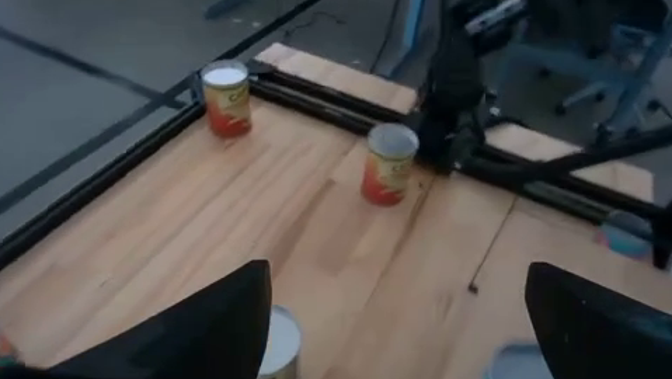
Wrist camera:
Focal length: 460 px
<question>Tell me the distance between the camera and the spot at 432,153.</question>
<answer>72.3 centimetres from the camera.</answer>
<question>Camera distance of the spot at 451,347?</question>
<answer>Somewhere near 50.9 centimetres.</answer>
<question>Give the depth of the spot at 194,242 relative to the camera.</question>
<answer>Close to 59.1 centimetres.</answer>
